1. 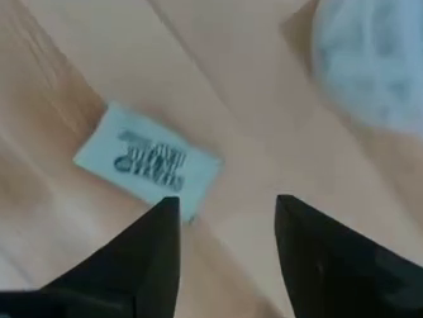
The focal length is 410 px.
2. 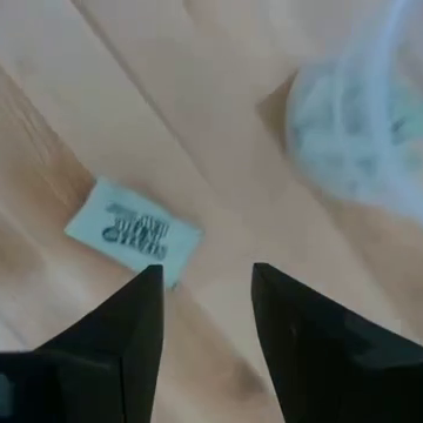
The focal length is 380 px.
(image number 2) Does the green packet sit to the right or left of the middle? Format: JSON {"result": "left"}
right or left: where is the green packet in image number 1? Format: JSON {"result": "left"}
